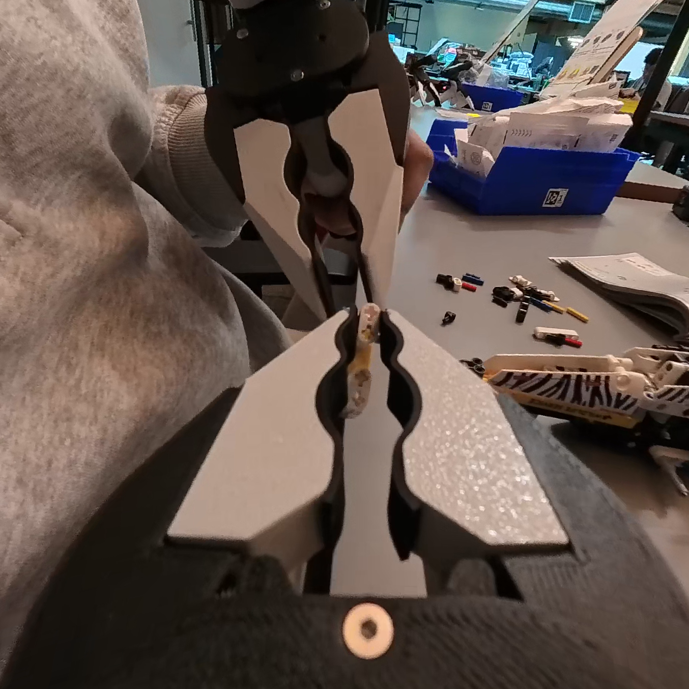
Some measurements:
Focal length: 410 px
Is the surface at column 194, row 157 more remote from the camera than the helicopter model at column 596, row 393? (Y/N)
Y
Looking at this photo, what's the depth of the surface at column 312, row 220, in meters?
0.177 meters
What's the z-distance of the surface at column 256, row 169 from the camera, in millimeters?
179 millimeters
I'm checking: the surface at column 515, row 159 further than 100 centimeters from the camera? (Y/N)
N
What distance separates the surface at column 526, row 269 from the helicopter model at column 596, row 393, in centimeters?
27.8 centimeters
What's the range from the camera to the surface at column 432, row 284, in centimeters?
41.2 centimeters
